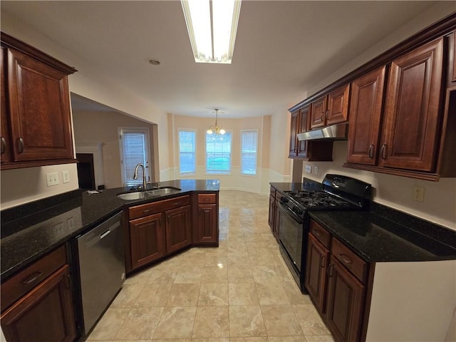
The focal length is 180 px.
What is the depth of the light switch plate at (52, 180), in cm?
179.5
